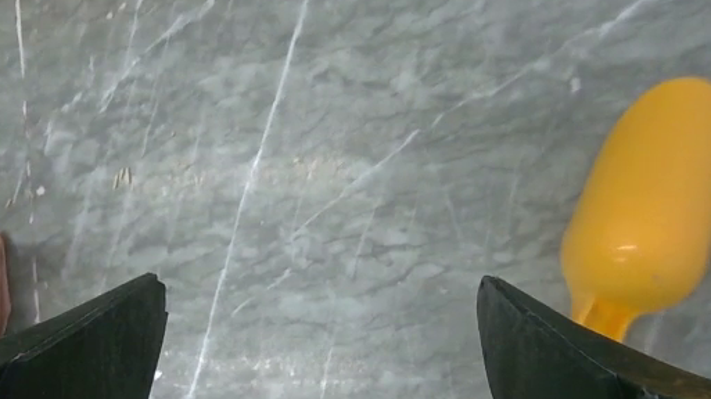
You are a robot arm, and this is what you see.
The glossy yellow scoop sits 16.1cm from the gripper's fingertips.
